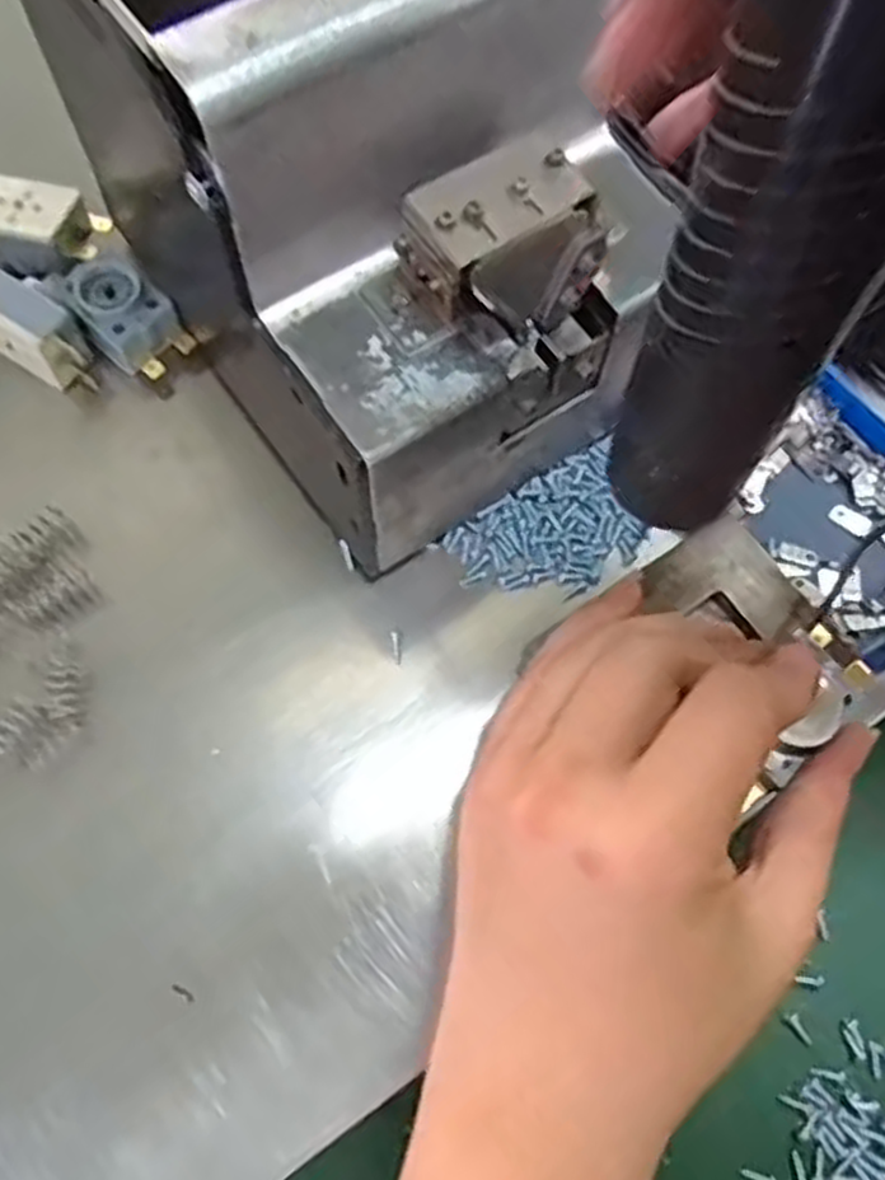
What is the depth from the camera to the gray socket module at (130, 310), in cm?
33.5
